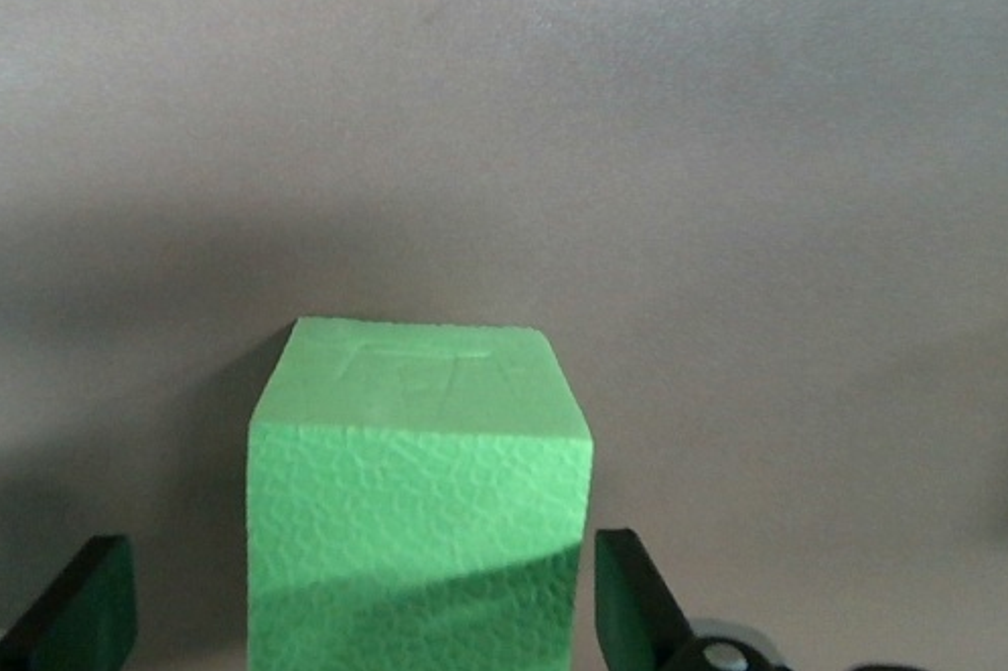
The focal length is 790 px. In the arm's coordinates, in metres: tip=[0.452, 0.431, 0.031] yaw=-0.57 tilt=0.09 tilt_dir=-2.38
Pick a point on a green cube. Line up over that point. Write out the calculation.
Green cube: pixel (418, 548)
Going straight down, the gripper lands at: (366, 542)
Error right in the image ≈ 0.011 m
Error up in the image ≈ 0.012 m
Image right, in the arm's axes = (cos(yaw), sin(yaw)) = (cos(-0.57), sin(-0.57)) = (0.842, -0.540)
Image up, in the arm's axes = (-sin(yaw), cos(yaw)) = (0.540, 0.842)
Move = error right × image right + error up × image up = 0.011 × (0.842, -0.540) + 0.012 × (0.540, 0.842) = (0.016, 0.004) m
Goal = tip + move = (0.452, 0.431) + (0.016, 0.004) = (0.468, 0.435) m
Length of the move = √(0.016² + 0.004²) = 0.016 m
Lined up already (within 0.02 m)? 0.016 < 0.02, so yes
